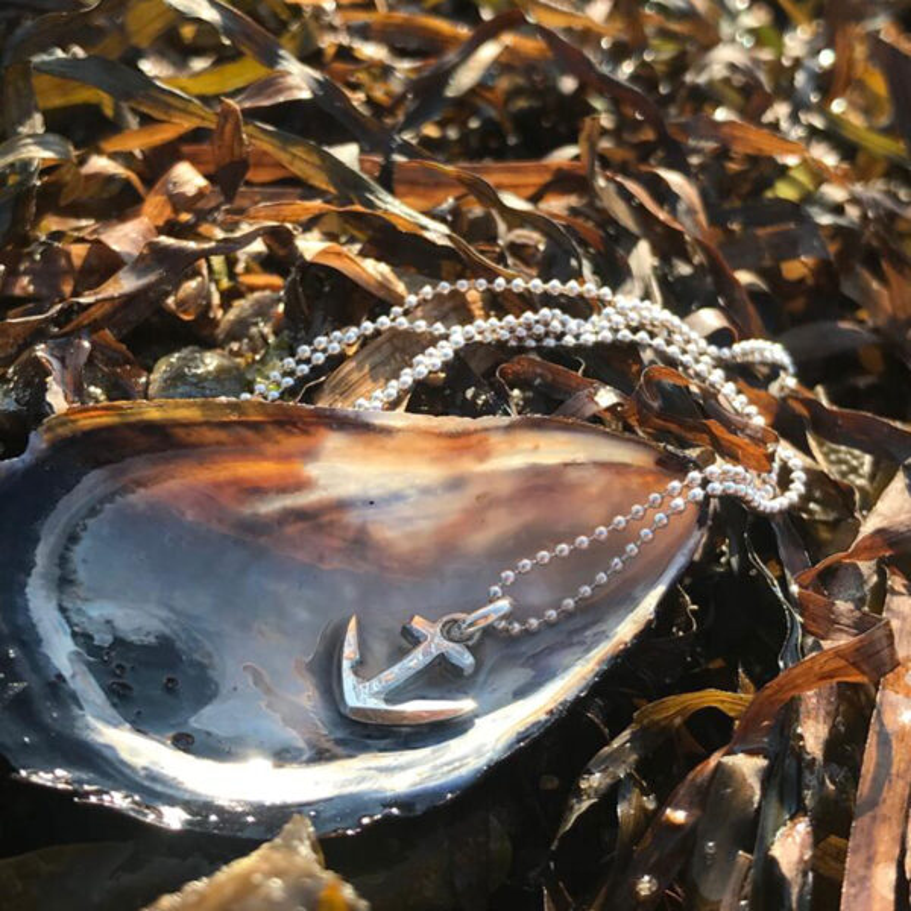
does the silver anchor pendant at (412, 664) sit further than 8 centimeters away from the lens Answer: Yes.
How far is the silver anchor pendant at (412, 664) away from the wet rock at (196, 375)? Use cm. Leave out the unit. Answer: 4.3
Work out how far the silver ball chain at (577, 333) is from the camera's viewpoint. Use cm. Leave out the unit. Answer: 22.1
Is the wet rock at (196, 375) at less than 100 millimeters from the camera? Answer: No.
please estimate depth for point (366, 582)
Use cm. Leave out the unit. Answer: 20.5
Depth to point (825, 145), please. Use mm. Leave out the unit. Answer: 287
